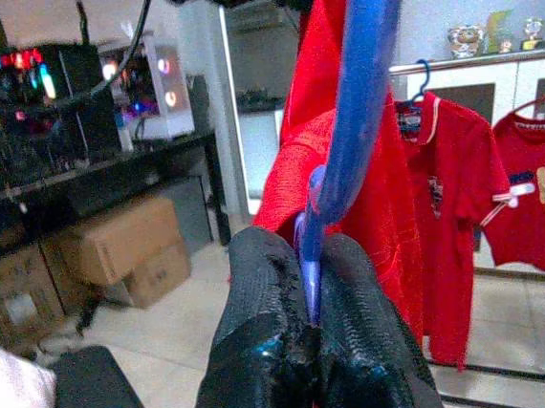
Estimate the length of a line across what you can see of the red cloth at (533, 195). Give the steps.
True span ≈ 32.0 cm
Opposite edges: (533, 120), (533, 264)
Span in pixels = 264 - 120 = 144 px
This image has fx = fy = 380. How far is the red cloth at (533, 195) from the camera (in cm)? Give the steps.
Depth = focal length * true span / span in pixels = 380 * 32.0 / 144 = 84.4 cm
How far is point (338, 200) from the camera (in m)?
0.062
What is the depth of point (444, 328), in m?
0.896
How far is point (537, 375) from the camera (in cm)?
103.0
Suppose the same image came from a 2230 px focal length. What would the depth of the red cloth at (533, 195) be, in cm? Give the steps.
Depth = focal length * true span / span in pixels = 2230 * 32.0 / 144 = 495.6 cm
